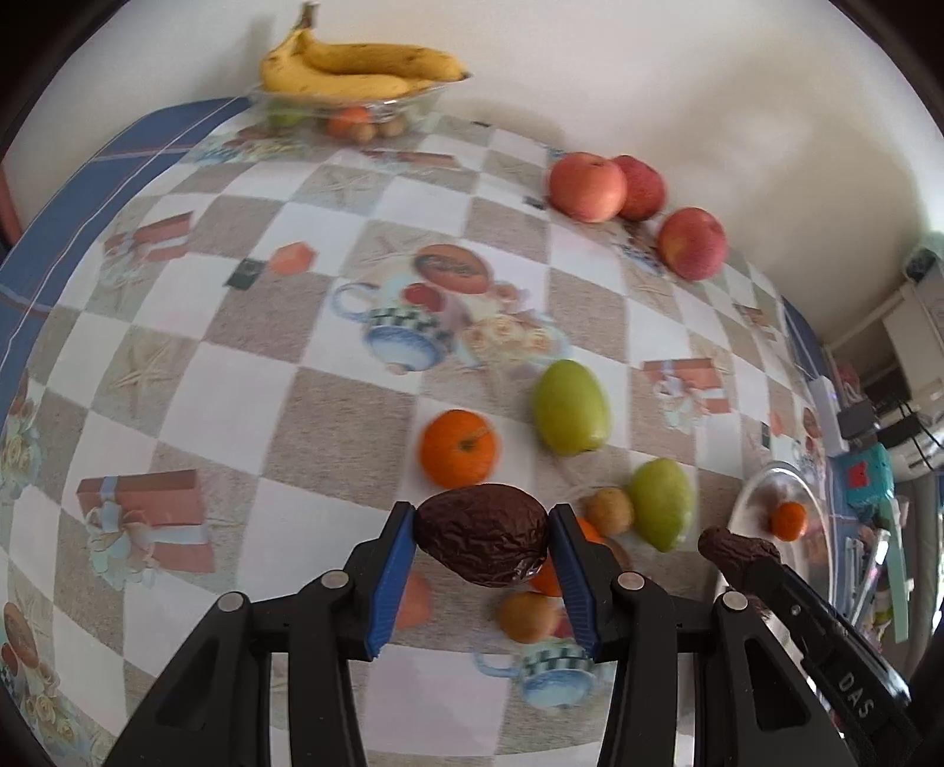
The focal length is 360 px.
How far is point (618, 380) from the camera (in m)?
0.230
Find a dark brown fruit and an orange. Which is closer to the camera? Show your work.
Dark brown fruit: at (487, 534), depth ≈ 10.4 cm
Orange: at (457, 443), depth ≈ 15.3 cm
Comparison: 10.4 < 15.3
Closer to the camera: dark brown fruit
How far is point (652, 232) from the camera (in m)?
0.345
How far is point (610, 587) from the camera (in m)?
0.073
